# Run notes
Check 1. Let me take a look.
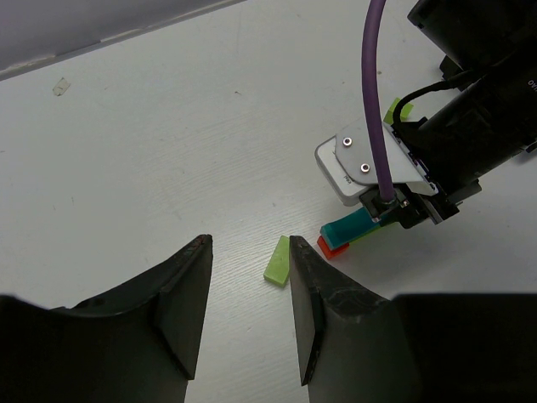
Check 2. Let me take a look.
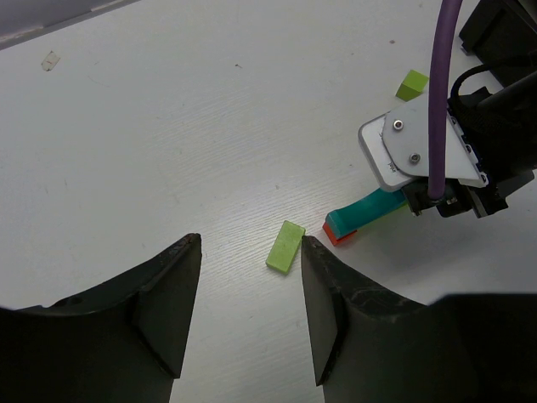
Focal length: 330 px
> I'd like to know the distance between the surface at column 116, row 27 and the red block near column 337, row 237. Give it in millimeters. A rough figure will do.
428
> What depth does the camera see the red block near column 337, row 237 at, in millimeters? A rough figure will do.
332
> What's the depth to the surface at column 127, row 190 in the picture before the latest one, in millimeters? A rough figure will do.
427
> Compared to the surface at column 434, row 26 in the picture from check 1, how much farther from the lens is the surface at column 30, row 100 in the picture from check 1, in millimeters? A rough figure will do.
280
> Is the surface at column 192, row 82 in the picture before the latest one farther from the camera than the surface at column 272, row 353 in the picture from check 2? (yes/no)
yes
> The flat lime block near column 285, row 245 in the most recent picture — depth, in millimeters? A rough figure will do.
347
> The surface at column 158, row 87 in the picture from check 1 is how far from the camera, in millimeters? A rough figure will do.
486
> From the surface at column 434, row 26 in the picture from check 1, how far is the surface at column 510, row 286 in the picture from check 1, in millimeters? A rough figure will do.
313
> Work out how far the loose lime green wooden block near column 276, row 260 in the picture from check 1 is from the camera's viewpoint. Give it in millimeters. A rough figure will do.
367
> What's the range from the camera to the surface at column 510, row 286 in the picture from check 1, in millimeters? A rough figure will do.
373
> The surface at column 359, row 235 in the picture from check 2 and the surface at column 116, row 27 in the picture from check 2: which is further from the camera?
surface at column 116, row 27 in the picture from check 2
